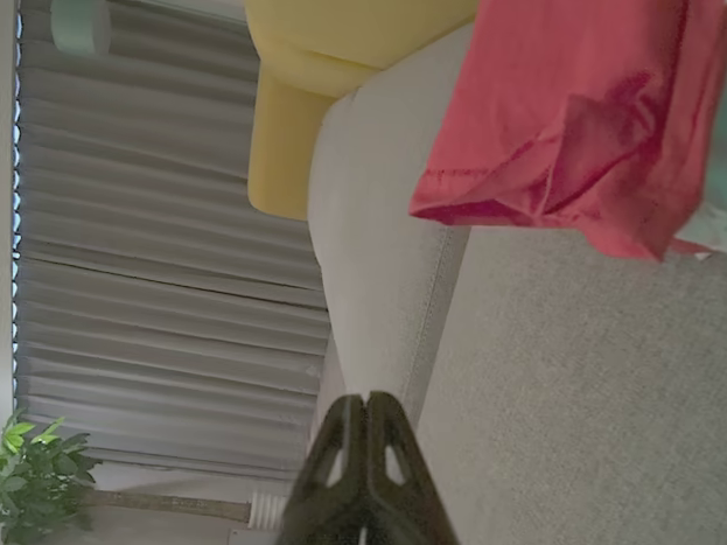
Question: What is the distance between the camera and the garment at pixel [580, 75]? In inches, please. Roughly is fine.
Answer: 6 inches

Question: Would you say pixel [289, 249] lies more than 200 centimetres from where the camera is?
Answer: yes

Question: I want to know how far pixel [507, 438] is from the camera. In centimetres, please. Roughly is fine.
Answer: 25 centimetres

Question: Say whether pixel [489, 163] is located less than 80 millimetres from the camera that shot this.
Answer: no

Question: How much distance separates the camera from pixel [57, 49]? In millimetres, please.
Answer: 3382 millimetres

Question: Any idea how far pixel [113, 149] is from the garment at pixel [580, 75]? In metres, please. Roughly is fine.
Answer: 3.75 metres

